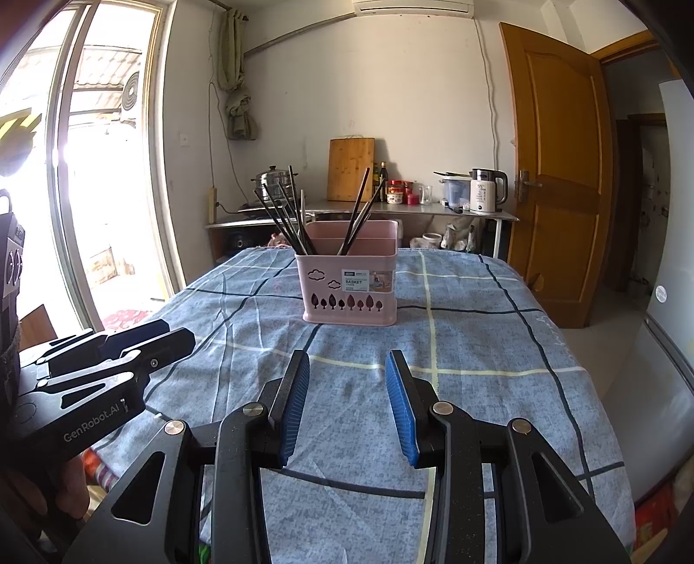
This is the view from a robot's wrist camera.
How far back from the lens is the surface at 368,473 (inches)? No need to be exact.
Approx. 7 inches
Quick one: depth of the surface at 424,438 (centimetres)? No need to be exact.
Approx. 7 centimetres
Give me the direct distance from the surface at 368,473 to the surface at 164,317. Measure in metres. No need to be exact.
Approx. 0.47 metres
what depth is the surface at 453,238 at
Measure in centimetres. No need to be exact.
Approx. 158 centimetres
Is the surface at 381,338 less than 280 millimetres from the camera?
No
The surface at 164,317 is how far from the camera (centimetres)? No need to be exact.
Approx. 44 centimetres
